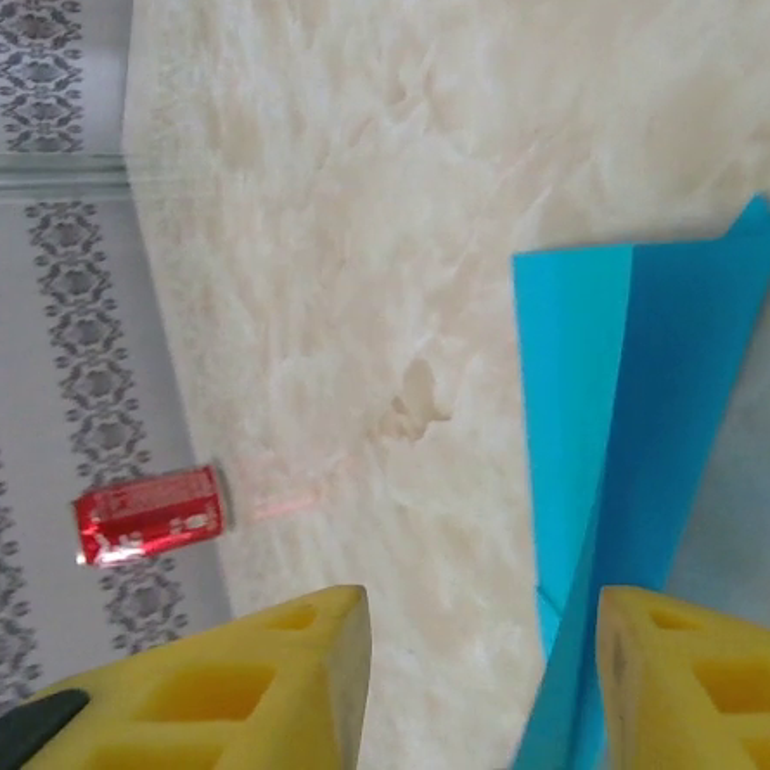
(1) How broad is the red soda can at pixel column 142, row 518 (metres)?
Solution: 0.064 metres
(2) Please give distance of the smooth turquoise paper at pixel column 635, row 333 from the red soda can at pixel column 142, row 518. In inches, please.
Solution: 20.8 inches
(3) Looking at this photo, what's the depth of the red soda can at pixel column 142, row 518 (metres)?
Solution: 0.544 metres
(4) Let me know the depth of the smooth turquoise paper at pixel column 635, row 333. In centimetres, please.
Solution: 13.0 centimetres
